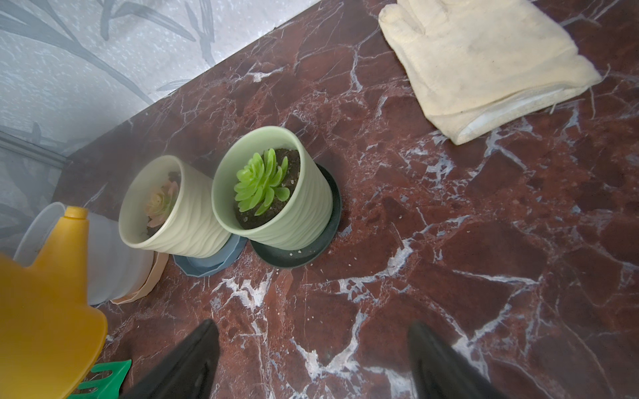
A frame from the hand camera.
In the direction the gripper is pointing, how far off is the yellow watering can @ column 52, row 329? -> roughly 0.055m
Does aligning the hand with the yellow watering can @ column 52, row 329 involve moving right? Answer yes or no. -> no
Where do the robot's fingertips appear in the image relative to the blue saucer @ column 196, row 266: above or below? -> below
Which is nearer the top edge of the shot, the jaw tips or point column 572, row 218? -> point column 572, row 218
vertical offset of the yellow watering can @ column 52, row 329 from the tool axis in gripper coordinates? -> down by 0.080m
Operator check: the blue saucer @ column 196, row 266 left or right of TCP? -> left
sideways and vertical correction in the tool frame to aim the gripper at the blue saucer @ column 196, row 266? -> left by 0.165m / down by 0.132m
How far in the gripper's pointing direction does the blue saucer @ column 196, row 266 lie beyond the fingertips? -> roughly 0.182m
